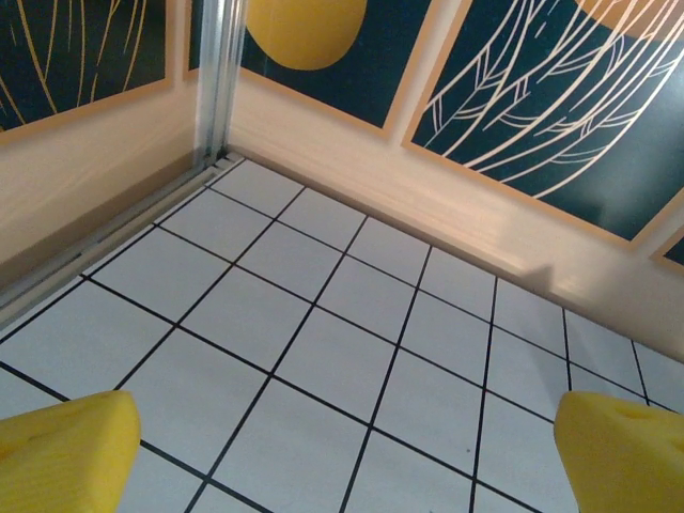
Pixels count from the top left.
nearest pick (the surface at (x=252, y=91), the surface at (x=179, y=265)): The surface at (x=179, y=265).
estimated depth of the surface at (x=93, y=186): 470 mm.
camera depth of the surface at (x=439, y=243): 612 mm.
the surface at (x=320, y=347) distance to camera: 416 mm.
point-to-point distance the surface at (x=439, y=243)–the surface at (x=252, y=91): 341 mm.
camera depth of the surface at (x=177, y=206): 507 mm.
